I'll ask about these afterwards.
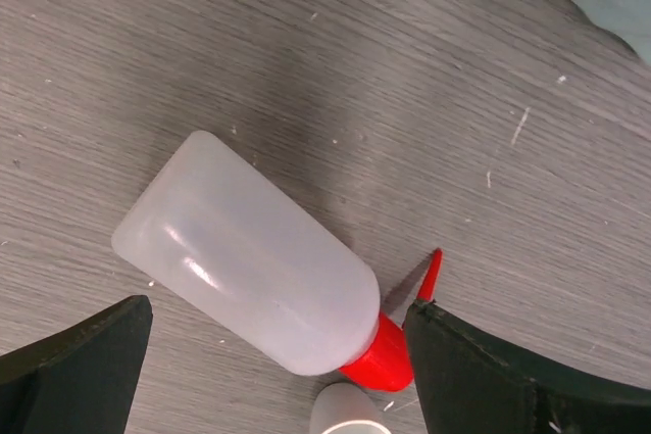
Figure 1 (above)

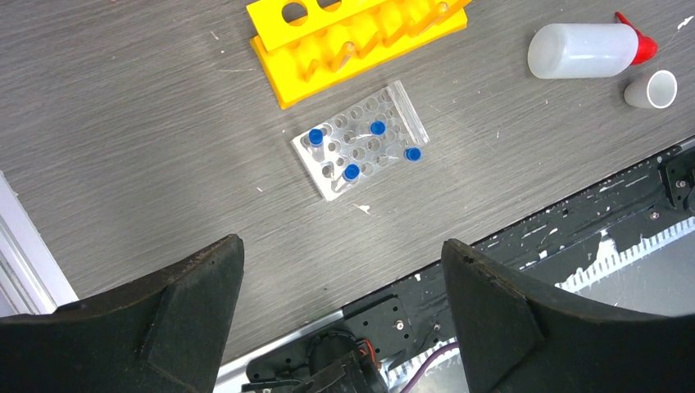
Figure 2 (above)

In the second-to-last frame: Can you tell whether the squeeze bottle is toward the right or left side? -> Left.
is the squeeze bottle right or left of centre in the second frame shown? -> Right.
